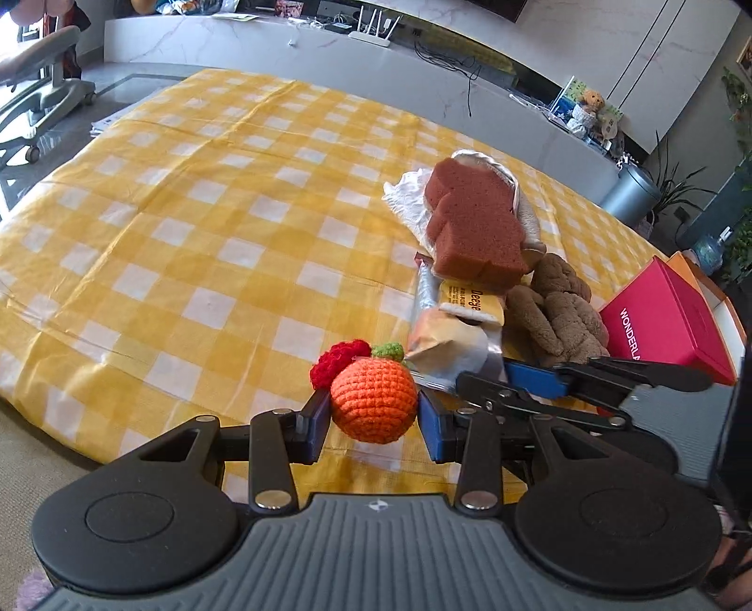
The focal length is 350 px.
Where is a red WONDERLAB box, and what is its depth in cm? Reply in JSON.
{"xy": [667, 325], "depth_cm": 22.4}
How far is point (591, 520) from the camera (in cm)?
4.8
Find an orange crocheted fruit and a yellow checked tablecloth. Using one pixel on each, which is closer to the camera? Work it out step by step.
Orange crocheted fruit: at (374, 405), depth ≈ 13.5 cm
Yellow checked tablecloth: at (212, 226), depth ≈ 25.7 cm
Depths: 13.5 < 25.7
Closer: orange crocheted fruit
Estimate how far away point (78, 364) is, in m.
0.160
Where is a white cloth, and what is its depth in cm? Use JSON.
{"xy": [408, 202], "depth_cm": 30.4}
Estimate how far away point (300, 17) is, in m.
1.298
